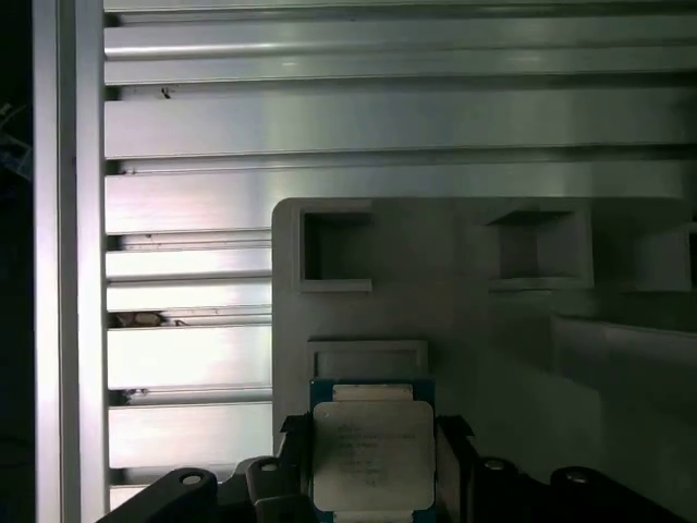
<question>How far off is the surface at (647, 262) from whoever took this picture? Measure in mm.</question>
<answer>Estimated at 200 mm.</answer>
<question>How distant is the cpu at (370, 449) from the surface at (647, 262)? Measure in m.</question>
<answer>Looks like 0.157 m.</answer>
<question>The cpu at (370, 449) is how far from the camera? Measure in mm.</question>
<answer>It's 145 mm away.</answer>
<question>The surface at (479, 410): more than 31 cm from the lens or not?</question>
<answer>Nope.</answer>
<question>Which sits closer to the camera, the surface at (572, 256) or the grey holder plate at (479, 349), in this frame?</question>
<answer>It's the surface at (572, 256).</answer>
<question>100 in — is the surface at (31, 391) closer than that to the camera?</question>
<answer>Yep.</answer>
